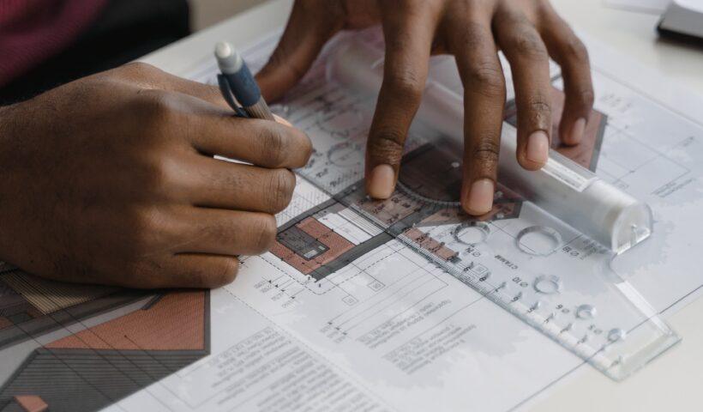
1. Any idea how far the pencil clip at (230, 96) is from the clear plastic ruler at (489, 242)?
14.8 cm
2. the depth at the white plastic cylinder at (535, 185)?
64.9 cm
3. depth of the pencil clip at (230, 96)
58.0 cm
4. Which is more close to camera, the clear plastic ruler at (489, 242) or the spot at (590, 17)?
the clear plastic ruler at (489, 242)
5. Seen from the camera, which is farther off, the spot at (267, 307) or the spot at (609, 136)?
the spot at (609, 136)
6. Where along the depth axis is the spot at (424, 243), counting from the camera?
62.9 cm
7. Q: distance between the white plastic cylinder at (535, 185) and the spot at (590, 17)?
19.6 cm
